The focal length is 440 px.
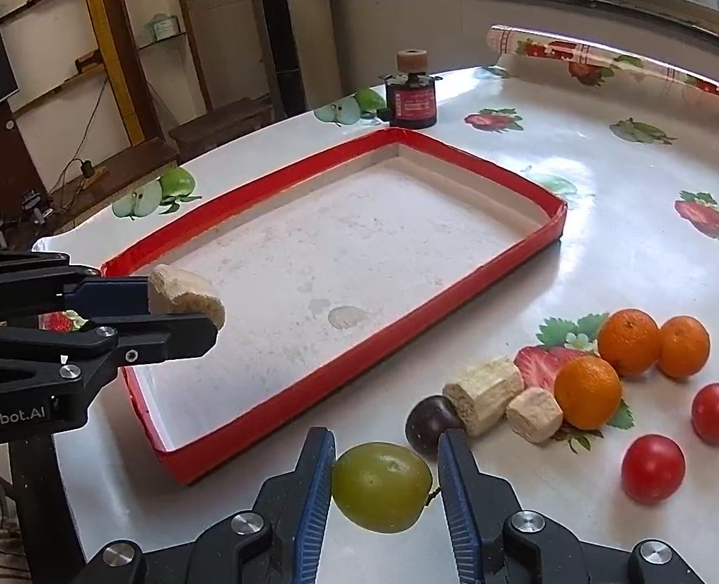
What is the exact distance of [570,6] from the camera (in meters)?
1.070

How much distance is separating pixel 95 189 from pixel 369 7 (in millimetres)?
1474

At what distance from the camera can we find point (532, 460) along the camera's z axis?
0.181 meters

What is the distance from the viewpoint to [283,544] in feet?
0.236

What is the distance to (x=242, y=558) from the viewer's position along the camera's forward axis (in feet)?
0.219

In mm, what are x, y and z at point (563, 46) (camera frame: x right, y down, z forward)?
(274, -349, 487)

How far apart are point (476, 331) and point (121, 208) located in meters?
0.370

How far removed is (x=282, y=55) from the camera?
5.846 ft

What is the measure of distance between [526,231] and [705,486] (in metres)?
0.214

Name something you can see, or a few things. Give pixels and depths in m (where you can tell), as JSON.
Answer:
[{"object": "dark jar", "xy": [411, 100], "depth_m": 0.451}, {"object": "chunk", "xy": [185, 289], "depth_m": 0.163}, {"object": "dark plum", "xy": [433, 423]}, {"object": "green grape", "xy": [381, 487], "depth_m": 0.101}]

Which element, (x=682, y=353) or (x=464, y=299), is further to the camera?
(x=464, y=299)

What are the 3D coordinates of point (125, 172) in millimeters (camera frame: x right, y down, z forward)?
(-1024, -537, 1662)

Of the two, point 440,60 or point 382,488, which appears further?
point 440,60

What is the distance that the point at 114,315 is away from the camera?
17.5 cm

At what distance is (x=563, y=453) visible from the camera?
0.592 ft

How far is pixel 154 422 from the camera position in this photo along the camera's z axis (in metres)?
0.220

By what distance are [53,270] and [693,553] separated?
0.320 metres

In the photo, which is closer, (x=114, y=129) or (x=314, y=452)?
(x=314, y=452)
